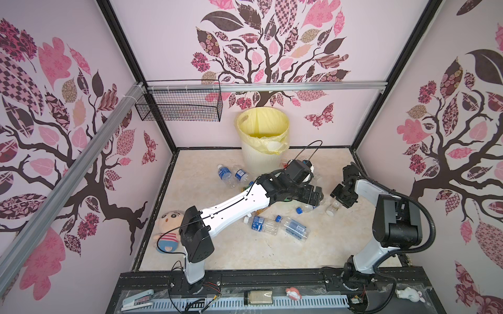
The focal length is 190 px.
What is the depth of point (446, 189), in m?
0.681
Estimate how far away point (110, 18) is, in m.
0.706
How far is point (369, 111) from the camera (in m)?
1.080
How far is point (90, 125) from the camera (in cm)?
64.2
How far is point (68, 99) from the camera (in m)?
0.568
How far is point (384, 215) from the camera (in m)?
0.493
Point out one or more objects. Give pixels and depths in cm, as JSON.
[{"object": "black wire basket", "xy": [165, 100], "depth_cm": 96.0}, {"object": "white plush toy", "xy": [409, 293], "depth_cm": 70.3}, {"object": "pink white small toy", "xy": [293, 293], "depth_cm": 68.4}, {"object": "beige rectangular box", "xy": [255, 296], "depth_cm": 69.0}]
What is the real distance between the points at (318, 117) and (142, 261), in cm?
115.3
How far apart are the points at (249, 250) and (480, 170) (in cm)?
83.7
